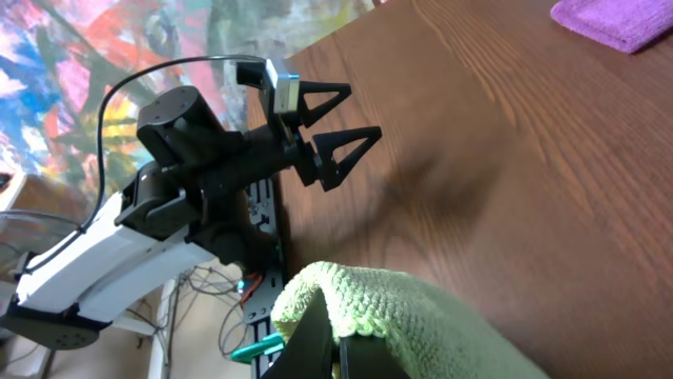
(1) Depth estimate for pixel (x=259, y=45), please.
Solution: 1084 millimeters
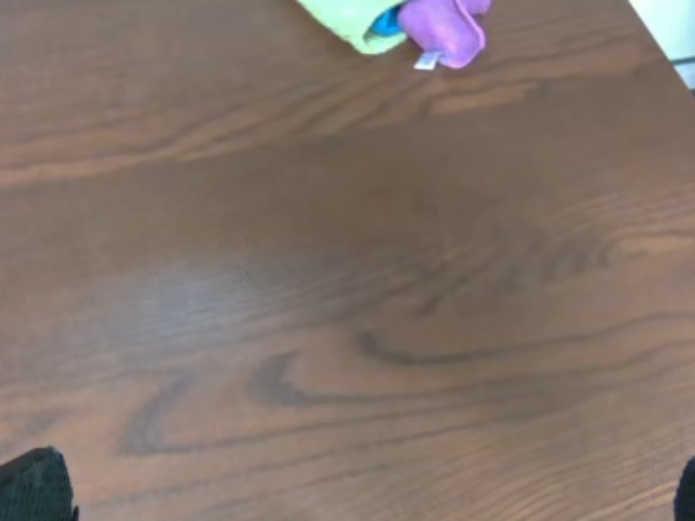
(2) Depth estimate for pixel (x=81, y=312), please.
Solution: 445 millimeters
